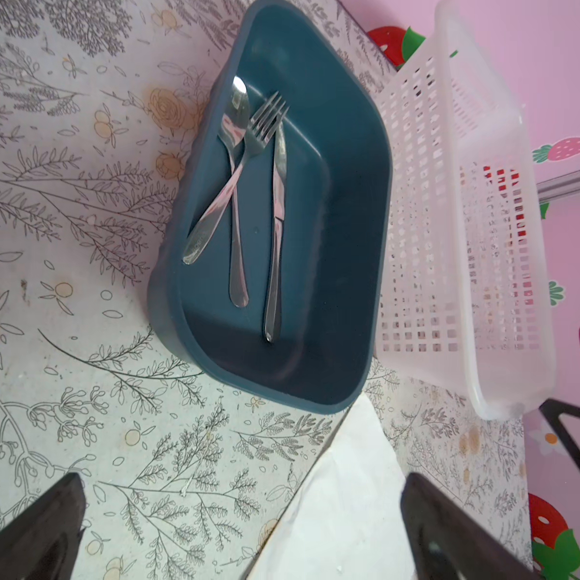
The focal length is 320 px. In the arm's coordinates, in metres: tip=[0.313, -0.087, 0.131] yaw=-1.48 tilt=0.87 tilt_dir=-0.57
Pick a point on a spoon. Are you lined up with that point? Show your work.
Spoon: pixel (236, 112)
Where the gripper would land, going straight down: (119, 429)
Offset right in the image ≈ 0.064 m
Offset up in the image ≈ 0.211 m
Image right, in the arm's axes = (cos(yaw), sin(yaw)) = (cos(-1.48), sin(-1.48)) = (0.091, -0.996)
Image up, in the arm's axes = (-sin(yaw), cos(yaw)) = (0.996, 0.091)
Move = offset right · image right + offset up · image up = 0.064 · (0.091, -0.996) + 0.211 · (0.996, 0.091) = (0.216, -0.045) m
Target = tip + move = (0.313, -0.087) + (0.216, -0.045) = (0.529, -0.132) m
Length of the move = √(0.216² + (-0.045)²) = 0.221 m
Lined up (within 0.02 m)? 0.221 ≥ 0.02, so no
